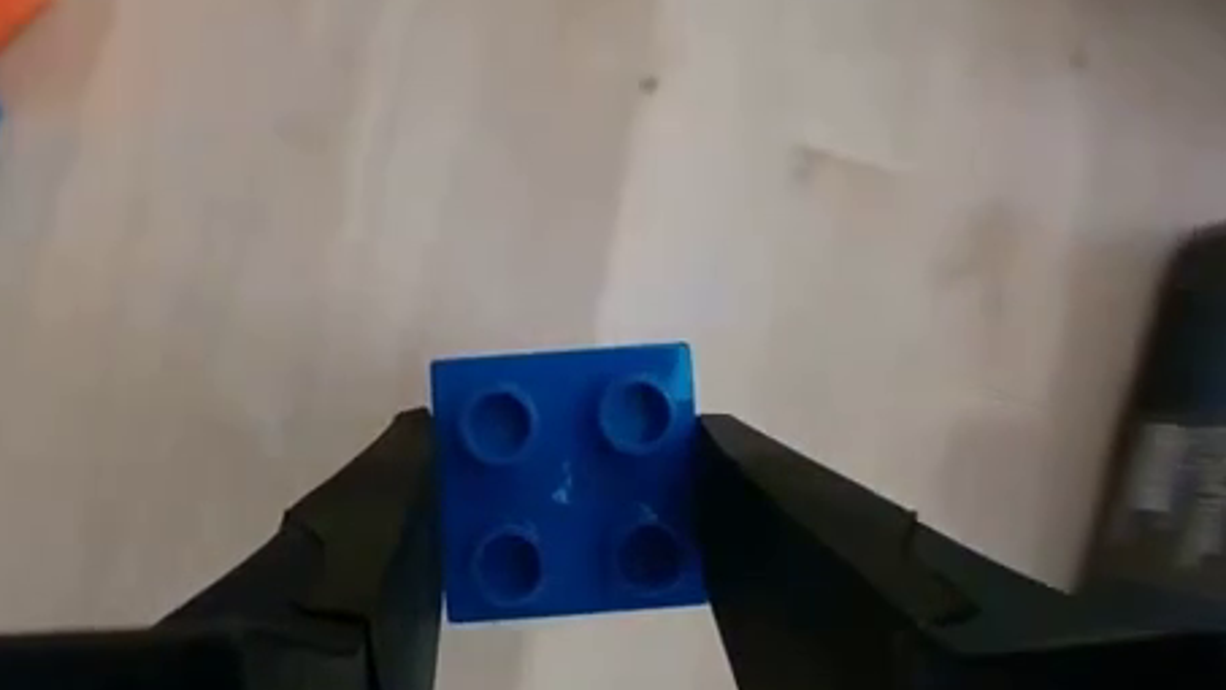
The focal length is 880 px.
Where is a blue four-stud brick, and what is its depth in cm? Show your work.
Pixel: (566, 488)
Opposite edges: (559, 349), (576, 616)
Apparent span = √((576 - 559)² + (616 - 349)²) = 268 px
True span ≈ 3.0 cm
Depth = focal length × true span / apparent span = 880 × 3.0 / 268 = 9.9 cm
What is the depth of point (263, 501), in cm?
22.1
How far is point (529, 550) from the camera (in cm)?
9.9
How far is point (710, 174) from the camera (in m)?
0.248
